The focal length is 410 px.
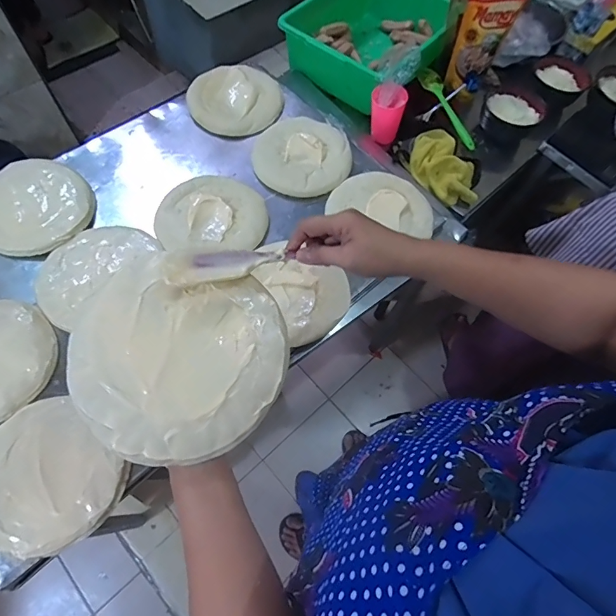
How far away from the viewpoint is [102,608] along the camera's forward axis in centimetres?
116.8

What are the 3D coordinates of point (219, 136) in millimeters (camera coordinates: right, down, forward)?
(-190, -368, 870)

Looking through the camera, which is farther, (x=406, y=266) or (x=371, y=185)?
(x=371, y=185)

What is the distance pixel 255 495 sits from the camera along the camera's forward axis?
130.3cm

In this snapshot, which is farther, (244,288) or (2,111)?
(2,111)

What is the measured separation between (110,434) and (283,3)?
76.61 inches

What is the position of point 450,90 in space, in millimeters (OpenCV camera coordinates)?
(363, -553, 1034)

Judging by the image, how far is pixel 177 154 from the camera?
84.2cm

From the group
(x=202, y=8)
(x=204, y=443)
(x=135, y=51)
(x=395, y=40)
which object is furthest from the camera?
(x=135, y=51)

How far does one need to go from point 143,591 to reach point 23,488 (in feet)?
2.947

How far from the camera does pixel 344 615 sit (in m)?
0.212

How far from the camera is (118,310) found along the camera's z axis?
385 millimetres

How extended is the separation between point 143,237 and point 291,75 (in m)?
0.608

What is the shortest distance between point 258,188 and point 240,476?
0.942 metres

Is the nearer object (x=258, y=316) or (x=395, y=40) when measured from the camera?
(x=258, y=316)

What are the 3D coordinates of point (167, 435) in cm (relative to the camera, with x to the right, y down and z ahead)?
(-12.8, 11.6, 36.9)

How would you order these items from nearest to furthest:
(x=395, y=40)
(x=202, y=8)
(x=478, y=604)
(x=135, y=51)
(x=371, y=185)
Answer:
(x=478, y=604) → (x=371, y=185) → (x=395, y=40) → (x=202, y=8) → (x=135, y=51)

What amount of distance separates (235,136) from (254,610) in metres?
0.825

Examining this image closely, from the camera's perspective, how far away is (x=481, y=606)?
0.170 meters

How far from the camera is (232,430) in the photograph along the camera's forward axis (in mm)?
384

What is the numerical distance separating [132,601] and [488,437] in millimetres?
1371

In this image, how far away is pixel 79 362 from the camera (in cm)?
37.1

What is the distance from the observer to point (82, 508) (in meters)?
0.537
